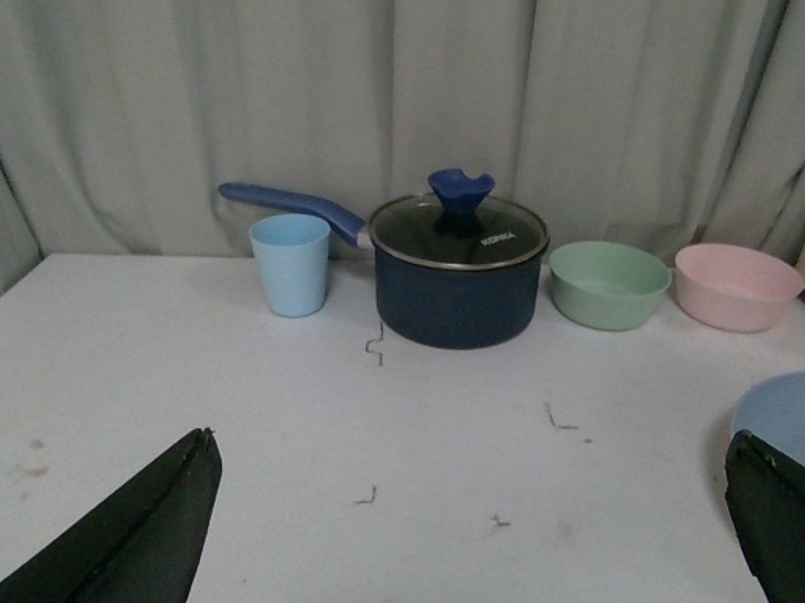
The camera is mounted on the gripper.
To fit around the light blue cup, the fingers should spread 6.5 centimetres.
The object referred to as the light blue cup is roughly 10.2 centimetres long.
